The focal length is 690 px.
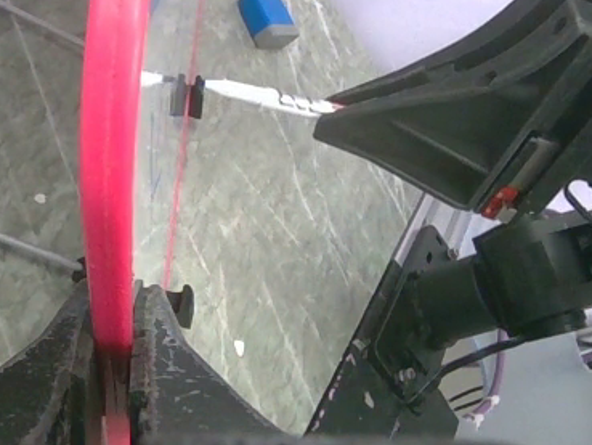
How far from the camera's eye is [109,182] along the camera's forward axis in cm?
8.4

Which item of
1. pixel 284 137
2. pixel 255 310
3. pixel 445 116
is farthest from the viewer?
pixel 284 137

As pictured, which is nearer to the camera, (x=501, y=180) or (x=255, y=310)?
(x=501, y=180)

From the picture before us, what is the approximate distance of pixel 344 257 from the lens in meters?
0.578

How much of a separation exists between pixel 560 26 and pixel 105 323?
248mm

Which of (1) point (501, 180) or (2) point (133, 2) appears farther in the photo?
(1) point (501, 180)

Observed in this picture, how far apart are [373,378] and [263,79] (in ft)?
0.839

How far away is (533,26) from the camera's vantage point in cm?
31.7

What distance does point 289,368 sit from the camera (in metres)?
0.475

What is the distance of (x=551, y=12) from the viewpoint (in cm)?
31.2

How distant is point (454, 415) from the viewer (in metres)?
0.611

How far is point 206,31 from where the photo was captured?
1.810ft

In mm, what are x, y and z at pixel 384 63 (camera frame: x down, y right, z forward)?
(-183, 97, 832)

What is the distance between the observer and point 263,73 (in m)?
0.595

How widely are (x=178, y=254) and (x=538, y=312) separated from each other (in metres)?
0.261

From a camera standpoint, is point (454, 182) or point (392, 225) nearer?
point (454, 182)

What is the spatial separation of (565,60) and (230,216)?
0.254 metres

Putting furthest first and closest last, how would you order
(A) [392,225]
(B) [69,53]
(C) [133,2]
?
(A) [392,225]
(B) [69,53]
(C) [133,2]

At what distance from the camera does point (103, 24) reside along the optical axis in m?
0.077

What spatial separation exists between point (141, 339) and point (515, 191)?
10.30 inches

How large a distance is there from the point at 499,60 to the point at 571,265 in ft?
0.846

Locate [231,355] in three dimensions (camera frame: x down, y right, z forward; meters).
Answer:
(0.084, -0.041, 0.437)

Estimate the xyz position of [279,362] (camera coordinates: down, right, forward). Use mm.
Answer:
(93, -12, 470)
